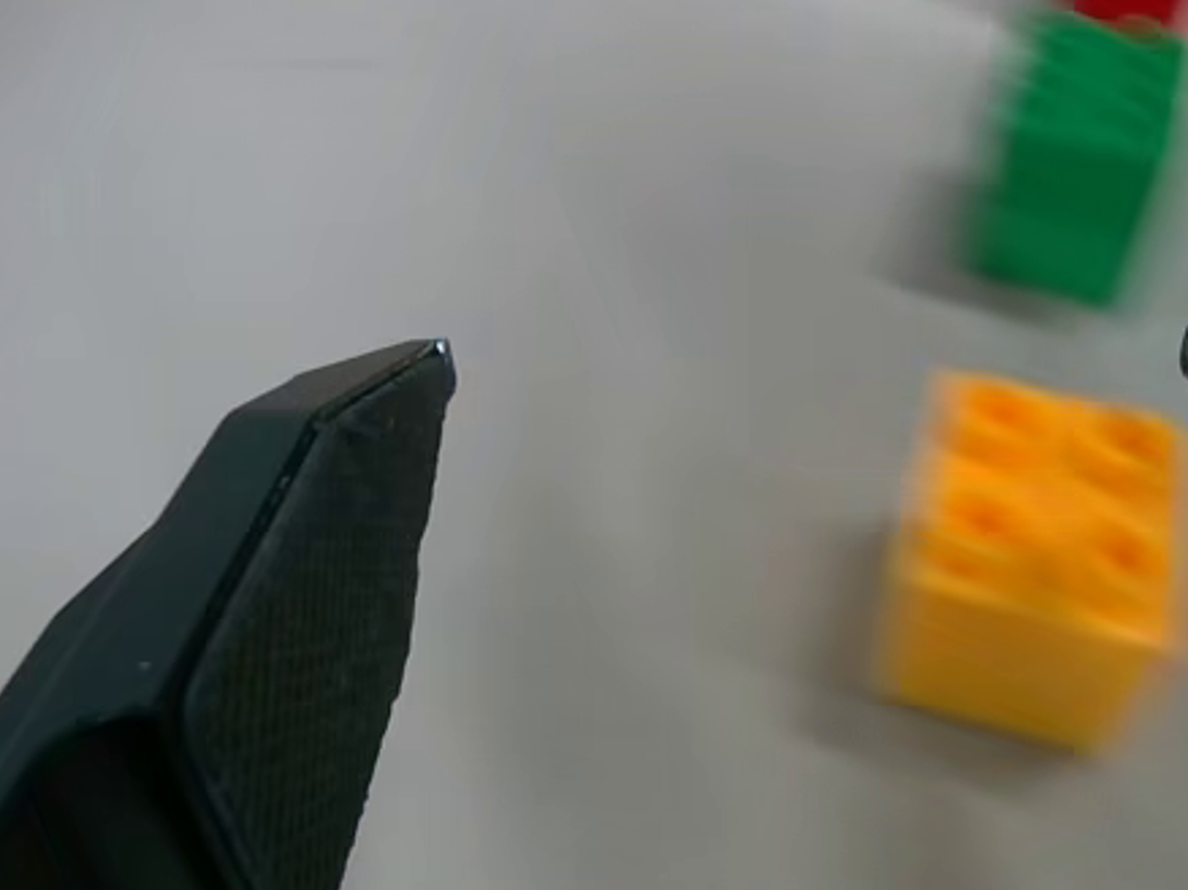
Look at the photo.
Input: Before I do anything, I need to know how wide the yellow-orange cube is. Measure in centimeters.
Output: 3.2 centimetres
Input: Find the depth of the yellow-orange cube. Measure in centimeters.
Output: 12.1 centimetres
